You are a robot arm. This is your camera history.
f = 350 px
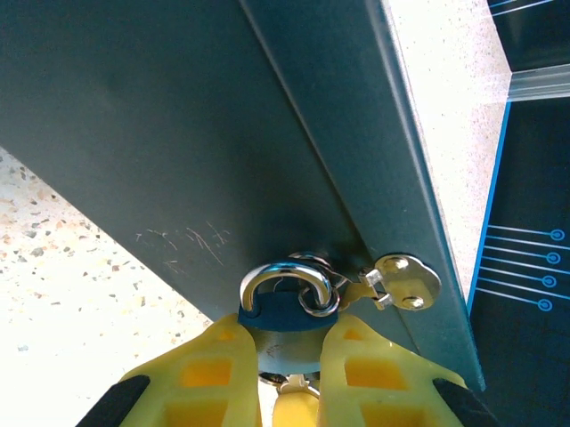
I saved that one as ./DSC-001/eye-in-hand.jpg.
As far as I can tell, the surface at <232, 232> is 0.08 metres from the camera.
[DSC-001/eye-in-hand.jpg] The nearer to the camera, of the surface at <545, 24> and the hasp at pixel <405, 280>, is the hasp at pixel <405, 280>.
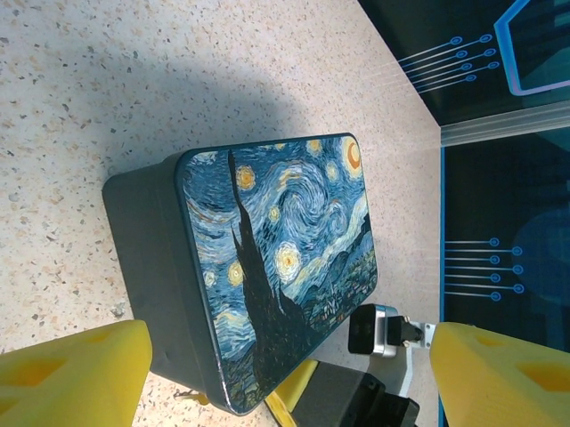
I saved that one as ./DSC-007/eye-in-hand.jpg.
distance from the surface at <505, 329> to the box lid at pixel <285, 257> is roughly 0.67 metres
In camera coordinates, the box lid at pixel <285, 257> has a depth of 0.20 metres.
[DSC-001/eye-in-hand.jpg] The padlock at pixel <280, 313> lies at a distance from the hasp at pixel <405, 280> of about 0.03 metres.
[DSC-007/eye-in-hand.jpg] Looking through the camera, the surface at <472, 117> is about 0.77 metres away.
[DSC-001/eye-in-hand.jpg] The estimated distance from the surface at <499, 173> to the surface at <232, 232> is 0.67 metres.
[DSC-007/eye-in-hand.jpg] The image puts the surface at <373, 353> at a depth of 0.27 metres.
